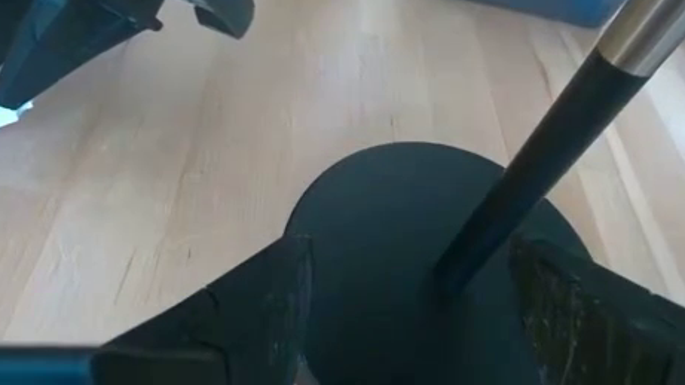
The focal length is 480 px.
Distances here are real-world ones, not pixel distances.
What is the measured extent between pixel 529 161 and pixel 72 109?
0.237m

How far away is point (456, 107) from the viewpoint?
32.1 cm

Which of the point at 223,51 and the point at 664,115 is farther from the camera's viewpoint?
the point at 664,115

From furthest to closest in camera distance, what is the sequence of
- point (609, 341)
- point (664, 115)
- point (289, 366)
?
point (664, 115) → point (289, 366) → point (609, 341)

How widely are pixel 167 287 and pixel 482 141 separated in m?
0.202

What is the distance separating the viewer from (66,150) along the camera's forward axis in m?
0.248

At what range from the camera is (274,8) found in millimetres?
351

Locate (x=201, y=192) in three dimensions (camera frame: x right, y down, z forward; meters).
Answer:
(-0.070, 0.000, 0.247)

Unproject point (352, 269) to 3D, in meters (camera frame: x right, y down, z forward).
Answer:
(0.005, 0.032, 0.205)

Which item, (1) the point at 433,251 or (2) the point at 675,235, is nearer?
(1) the point at 433,251

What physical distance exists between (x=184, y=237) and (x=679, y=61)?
1.434 feet

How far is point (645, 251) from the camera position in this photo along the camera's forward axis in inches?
10.77

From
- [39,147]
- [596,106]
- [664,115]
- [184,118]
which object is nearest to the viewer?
[596,106]

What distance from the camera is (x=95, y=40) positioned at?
0.774 ft

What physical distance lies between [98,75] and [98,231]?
0.347 feet

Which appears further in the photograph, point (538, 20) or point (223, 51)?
point (538, 20)

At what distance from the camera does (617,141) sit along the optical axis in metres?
0.329

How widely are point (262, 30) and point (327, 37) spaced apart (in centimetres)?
4.5

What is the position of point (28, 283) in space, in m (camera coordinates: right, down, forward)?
(-0.129, 0.037, 0.207)

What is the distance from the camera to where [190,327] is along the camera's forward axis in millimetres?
67

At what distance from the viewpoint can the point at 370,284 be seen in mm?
202

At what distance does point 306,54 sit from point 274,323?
0.892 ft

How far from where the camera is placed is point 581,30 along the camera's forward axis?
0.411 m
